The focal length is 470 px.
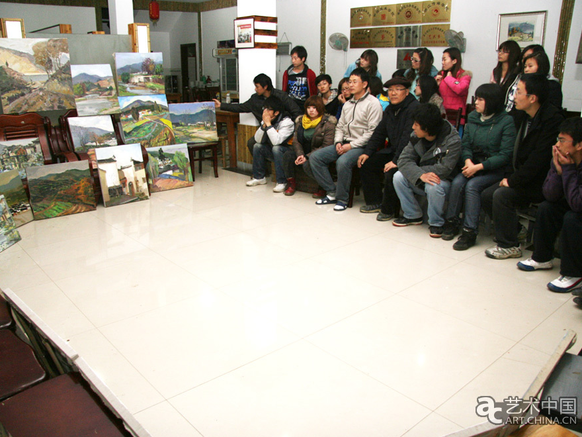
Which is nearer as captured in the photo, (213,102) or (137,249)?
(137,249)

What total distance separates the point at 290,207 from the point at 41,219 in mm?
2442

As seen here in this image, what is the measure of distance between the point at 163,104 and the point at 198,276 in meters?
2.94

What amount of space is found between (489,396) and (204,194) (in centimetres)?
392

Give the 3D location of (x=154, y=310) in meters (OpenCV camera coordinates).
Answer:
(-0.83, 0.56, 2.84)

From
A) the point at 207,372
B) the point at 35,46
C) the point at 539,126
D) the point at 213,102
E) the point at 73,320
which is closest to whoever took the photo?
the point at 207,372

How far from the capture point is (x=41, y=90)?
189 inches

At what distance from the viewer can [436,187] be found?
399 centimetres

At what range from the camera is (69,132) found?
196 inches

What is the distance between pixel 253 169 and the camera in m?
5.82

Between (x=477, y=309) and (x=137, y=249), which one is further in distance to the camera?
(x=137, y=249)

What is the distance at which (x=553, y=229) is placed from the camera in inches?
129

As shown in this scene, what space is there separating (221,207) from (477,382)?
10.6 feet

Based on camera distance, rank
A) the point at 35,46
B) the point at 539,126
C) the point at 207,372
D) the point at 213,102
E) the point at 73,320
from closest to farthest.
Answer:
the point at 207,372 < the point at 73,320 < the point at 539,126 < the point at 35,46 < the point at 213,102

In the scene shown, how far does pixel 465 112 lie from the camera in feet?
19.0

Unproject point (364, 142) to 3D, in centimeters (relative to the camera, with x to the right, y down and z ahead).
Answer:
(75, -78, 480)

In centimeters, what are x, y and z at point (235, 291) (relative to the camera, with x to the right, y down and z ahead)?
(-37, 48, 308)

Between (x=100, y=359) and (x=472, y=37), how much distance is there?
5944mm

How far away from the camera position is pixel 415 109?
4.07m

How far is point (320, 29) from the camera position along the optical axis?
8145 mm

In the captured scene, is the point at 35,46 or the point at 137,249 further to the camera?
the point at 35,46

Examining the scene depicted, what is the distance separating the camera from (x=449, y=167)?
3.97m

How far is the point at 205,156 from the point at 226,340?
17.5 ft
